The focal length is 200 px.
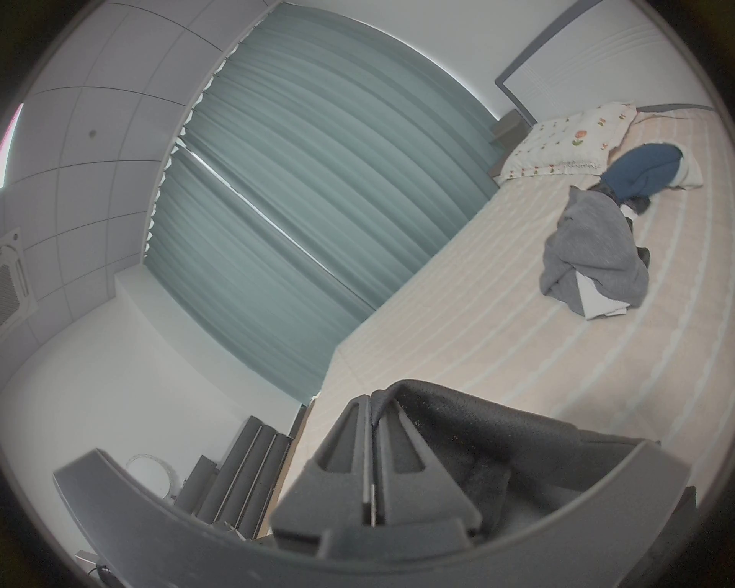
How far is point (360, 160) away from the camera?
3.898 feet

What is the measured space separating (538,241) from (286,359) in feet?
7.239

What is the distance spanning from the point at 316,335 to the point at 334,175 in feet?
4.420

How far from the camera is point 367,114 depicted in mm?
1051

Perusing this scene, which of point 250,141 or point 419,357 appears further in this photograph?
point 250,141

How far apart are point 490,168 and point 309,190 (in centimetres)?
133.7

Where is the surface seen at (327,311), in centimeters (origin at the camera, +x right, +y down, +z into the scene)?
(-33.7, 14.9, 167.1)

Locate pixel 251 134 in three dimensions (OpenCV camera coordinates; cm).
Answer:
(-89.5, -124.2, 113.3)

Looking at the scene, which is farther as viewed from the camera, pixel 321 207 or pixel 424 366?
pixel 321 207

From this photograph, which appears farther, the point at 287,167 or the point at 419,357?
the point at 287,167

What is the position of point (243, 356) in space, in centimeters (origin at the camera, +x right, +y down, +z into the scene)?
(-145.2, 73.6, 204.4)

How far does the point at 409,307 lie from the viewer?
2.949ft

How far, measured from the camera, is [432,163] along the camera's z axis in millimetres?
1151

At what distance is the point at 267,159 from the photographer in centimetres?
121.4

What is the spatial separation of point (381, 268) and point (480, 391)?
1.211m

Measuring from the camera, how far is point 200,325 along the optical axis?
1.939 m

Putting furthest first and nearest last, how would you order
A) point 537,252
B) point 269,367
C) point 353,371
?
1. point 269,367
2. point 353,371
3. point 537,252

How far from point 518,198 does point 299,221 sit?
1368 millimetres

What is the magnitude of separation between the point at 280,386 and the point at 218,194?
2.162 meters

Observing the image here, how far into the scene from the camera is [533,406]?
229mm

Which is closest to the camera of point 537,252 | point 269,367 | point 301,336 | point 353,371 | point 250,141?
point 537,252

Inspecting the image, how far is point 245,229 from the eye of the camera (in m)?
1.447

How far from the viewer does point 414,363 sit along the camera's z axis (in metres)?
0.579
